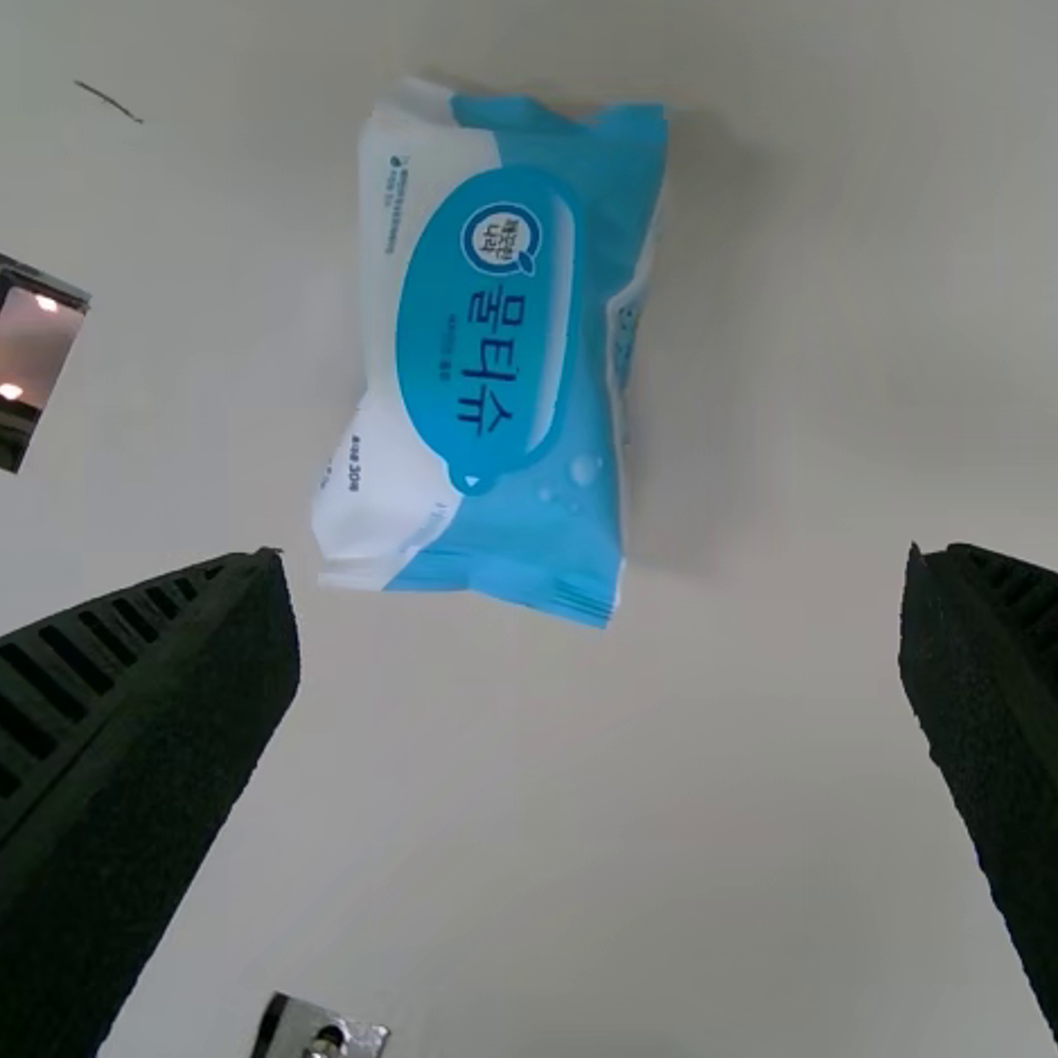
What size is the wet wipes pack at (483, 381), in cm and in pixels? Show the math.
Actual span ≈ 15.0 cm
Edge pixels: (462, 586), (513, 97)
Span in the image = √((513 − 462)² + (586 − 97)²) = 492 px
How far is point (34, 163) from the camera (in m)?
0.263
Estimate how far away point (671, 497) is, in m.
0.282
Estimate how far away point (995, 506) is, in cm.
29.2
